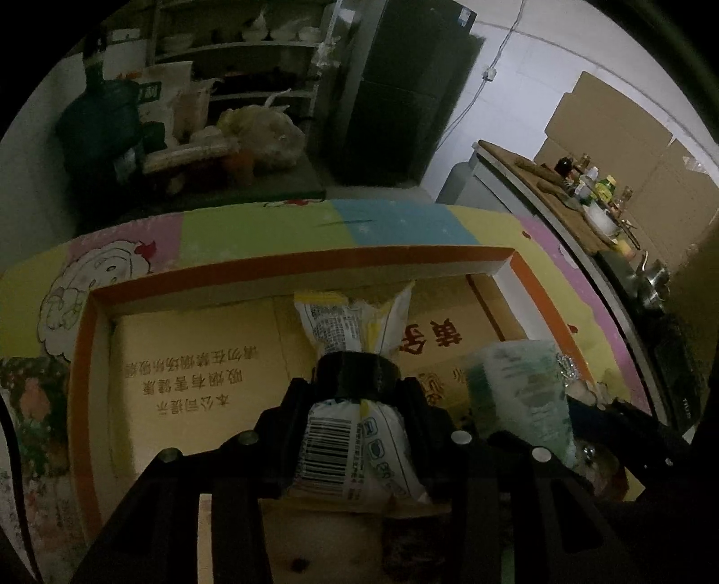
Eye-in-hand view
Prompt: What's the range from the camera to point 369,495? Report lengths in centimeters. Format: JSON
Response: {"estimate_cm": 8}

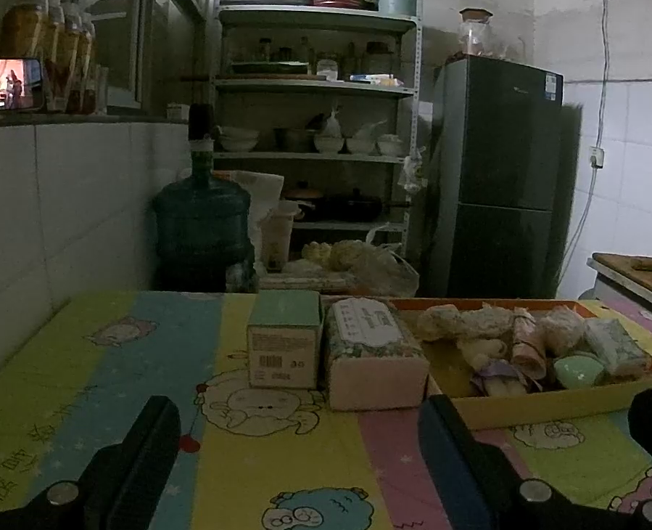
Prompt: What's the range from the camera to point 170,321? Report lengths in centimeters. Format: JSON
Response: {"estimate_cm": 54}

